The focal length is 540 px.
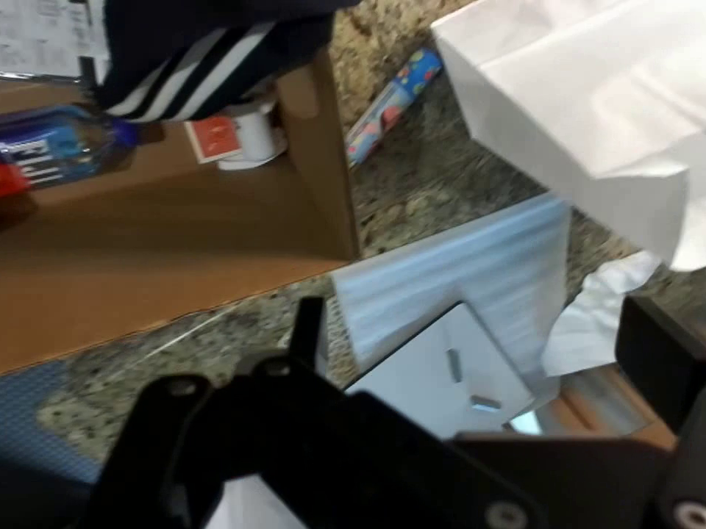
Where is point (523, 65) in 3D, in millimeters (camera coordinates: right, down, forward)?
(145, -170, 454)

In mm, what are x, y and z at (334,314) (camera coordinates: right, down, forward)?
(-21, 59, 638)

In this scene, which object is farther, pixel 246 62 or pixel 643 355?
pixel 246 62

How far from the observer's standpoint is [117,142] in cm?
53.9

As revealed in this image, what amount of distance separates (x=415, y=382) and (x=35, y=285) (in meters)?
0.469

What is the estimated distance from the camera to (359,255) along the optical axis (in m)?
0.418

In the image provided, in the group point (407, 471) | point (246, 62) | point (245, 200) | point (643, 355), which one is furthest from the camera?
point (245, 200)

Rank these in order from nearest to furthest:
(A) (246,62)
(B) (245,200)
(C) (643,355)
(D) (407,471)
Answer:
(D) (407,471), (C) (643,355), (A) (246,62), (B) (245,200)

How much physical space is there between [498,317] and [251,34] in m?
0.529

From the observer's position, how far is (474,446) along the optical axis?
93 mm

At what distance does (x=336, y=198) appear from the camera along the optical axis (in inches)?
16.61

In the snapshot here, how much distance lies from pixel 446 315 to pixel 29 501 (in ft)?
6.218

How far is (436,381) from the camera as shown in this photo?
75.2cm

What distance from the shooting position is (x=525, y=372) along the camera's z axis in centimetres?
83.4

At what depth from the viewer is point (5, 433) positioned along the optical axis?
1.736m

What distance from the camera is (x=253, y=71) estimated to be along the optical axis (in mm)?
368

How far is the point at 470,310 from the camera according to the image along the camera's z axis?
703 millimetres

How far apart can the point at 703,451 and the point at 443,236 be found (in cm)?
56.8

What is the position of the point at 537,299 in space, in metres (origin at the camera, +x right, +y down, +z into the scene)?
(0.261, 0.049, 0.752)

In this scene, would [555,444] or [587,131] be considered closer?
[555,444]

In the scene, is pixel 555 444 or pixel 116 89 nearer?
pixel 555 444

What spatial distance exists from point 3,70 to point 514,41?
443 mm

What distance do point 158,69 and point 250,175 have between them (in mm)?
193
